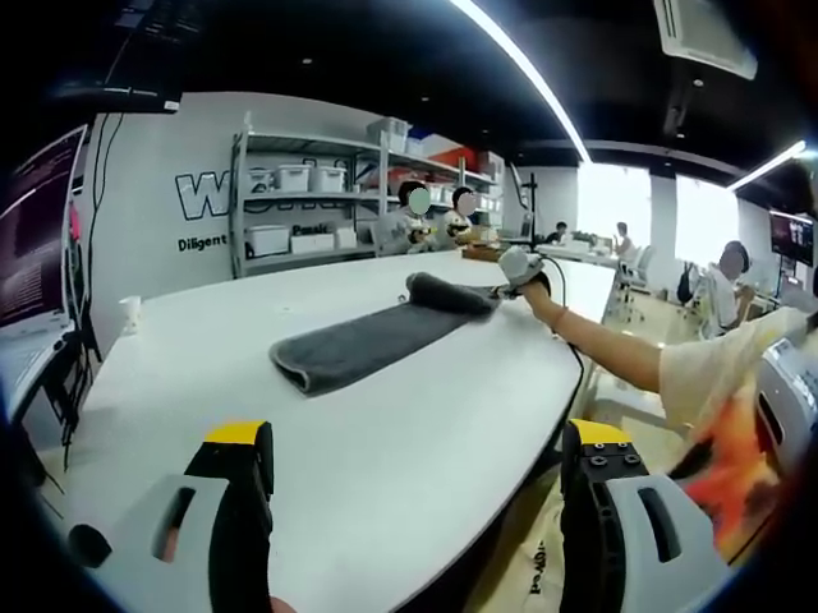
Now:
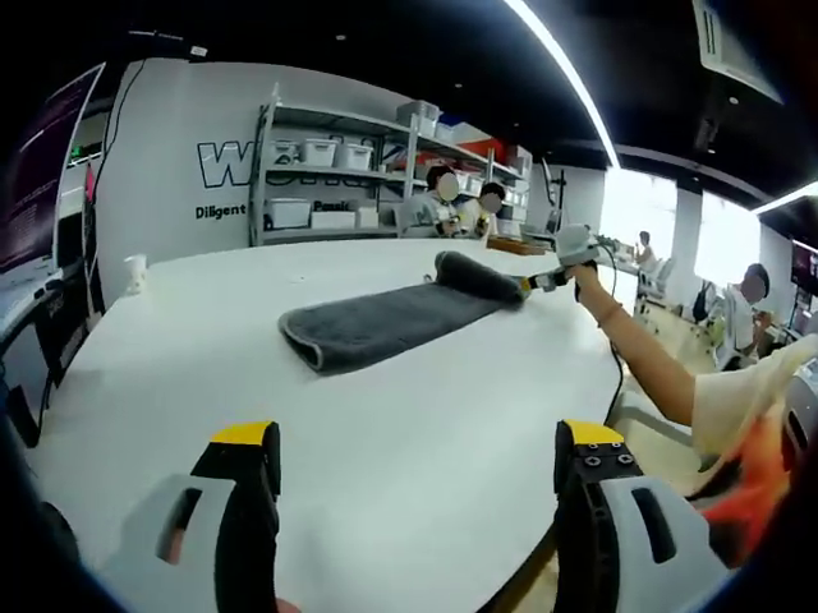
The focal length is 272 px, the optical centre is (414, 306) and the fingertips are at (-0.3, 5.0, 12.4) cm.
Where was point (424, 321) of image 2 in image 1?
[397, 341]
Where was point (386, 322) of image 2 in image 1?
[363, 345]
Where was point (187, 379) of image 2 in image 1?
[194, 409]
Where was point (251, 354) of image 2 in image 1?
[246, 382]
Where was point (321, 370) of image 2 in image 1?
[309, 392]
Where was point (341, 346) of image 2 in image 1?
[324, 370]
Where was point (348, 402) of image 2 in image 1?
[334, 417]
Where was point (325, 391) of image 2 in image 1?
[314, 409]
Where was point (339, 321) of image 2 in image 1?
[321, 347]
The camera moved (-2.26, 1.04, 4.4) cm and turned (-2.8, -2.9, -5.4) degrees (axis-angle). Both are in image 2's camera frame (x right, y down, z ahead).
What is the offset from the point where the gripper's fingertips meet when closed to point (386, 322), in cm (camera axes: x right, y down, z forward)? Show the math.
Match in image 1: (363, 345)
Lens distortion: too large to triangulate
Depth by eye: about 37.2 cm
Right of the camera = (x - centre x) * depth / focal length = (386 - 414) * 37.2 / 272 = -3.8 cm
Down from the camera = (y - centre y) * depth / focal length = (322 - 306) * 37.2 / 272 = 2.2 cm
From the fingertips = (right, down, depth) - fingertips = (-3.8, 2.2, 37.2) - (-0.3, 5.0, 12.4) = (-3.5, -2.8, 24.8) cm
Between the fingers? no
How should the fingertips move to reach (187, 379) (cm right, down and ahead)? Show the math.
Match in image 1: (194, 409)
Lens distortion: too large to triangulate
Depth by eye: about 19.7 cm
Right of the camera: about -23.1 cm
Down from the camera: about 7.5 cm
From the fingertips = (right, down, depth) - fingertips = (-23.1, 7.5, 19.7) - (-0.3, 5.0, 12.4) = (-22.8, 2.5, 7.3) cm
Between the fingers? no
